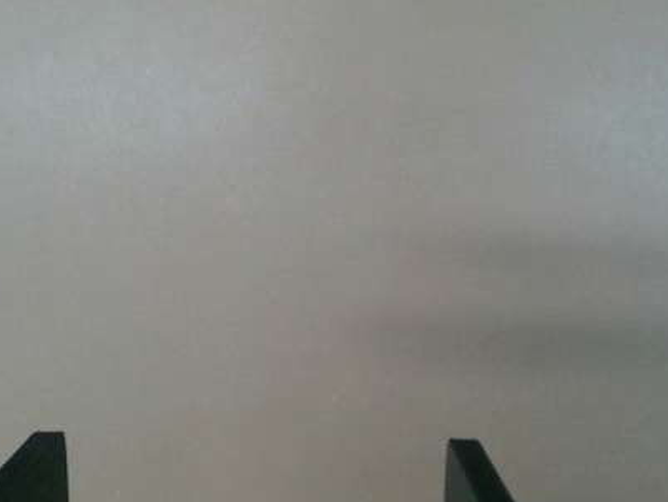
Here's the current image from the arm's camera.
how far away is pixel (x=633, y=461) from pixel (x=318, y=439)
Measure in cm.
Answer:
Approx. 29.5 cm
From the camera, how far is pixel (x=171, y=120)? Measure in cm.
Answer:
Approx. 57.5 cm
Checking: how far is pixel (x=633, y=461) from my camera right now? Measure in cm.
Answer:
Approx. 61.8 cm
Measure how far pixel (x=331, y=122) and pixel (x=171, y=120) are from each other. Measure in cm.
Answer:
Approx. 14.5 cm
Can you measure pixel (x=17, y=19) to pixel (x=379, y=93)? Measure in cm.
Answer:
Approx. 33.6 cm
What's the camera depth reading for pixel (x=663, y=464)? Measure in cm.
Answer:
Approx. 61.9 cm
